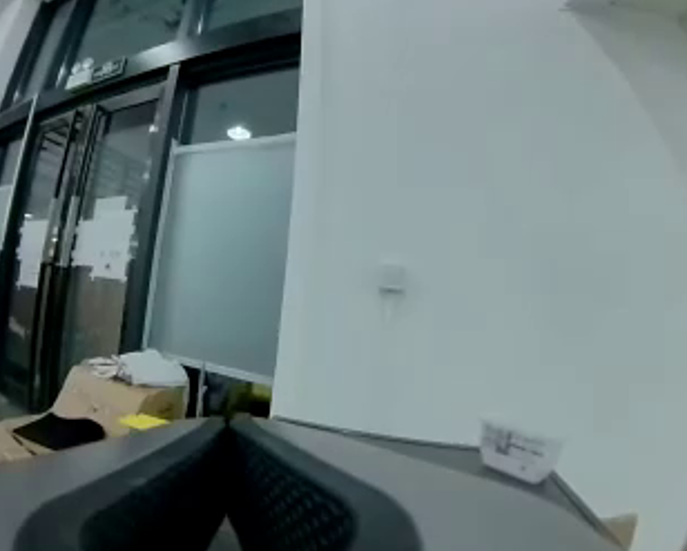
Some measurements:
The surface at column 81, row 297 appears at a camera distance of 1.6m.
The surface at column 246, row 12 appears at a camera distance of 1.7m.
The surface at column 244, row 264 appears at a camera distance of 1.5m.
The surface at column 242, row 250 appears at a camera distance of 1.5m.
The surface at column 233, row 61 appears at a camera distance of 1.6m.
The surface at column 355, row 230 appears at a camera distance of 1.2m.
The depth at the surface at column 47, row 253 is 1.7m.
